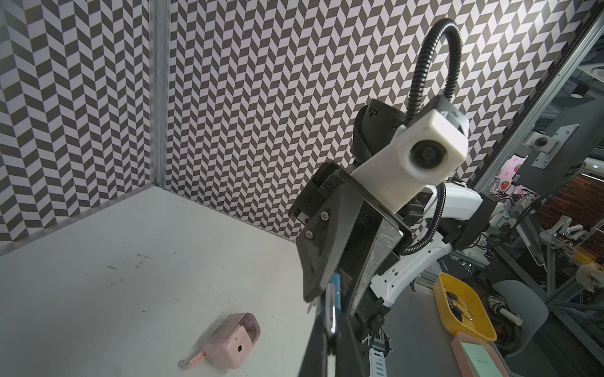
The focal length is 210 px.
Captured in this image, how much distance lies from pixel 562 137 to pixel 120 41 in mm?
1132

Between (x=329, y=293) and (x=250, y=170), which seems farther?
(x=250, y=170)

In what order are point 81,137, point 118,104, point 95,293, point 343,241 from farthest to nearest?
point 118,104
point 81,137
point 95,293
point 343,241

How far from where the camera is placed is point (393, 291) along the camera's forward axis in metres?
0.467

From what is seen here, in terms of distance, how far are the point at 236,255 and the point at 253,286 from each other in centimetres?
10.7

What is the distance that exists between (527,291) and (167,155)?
1.672m

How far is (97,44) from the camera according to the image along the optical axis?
46.4 cm

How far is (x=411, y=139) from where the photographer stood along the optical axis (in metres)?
0.129

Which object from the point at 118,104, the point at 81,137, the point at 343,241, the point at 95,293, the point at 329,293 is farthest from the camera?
the point at 118,104

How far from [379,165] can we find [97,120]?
2.348 ft

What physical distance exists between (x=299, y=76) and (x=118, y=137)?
52.7 centimetres

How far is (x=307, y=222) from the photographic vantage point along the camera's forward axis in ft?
0.575

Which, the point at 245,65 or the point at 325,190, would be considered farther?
the point at 245,65

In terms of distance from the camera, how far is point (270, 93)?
24.72 inches

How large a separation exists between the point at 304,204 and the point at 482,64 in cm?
66.7

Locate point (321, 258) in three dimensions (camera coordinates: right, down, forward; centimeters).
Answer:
(-0.3, 2.9, 12.6)

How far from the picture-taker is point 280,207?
2.606 ft

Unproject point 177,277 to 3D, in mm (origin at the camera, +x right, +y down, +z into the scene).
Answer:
(-352, 157, 496)

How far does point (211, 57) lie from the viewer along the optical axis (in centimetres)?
59.7

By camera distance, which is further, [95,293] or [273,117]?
[273,117]

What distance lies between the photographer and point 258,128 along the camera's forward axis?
2.213 feet

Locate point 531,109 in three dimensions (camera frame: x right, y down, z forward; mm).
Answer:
(548, -249, 566)

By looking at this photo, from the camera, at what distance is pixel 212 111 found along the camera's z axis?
2.172ft
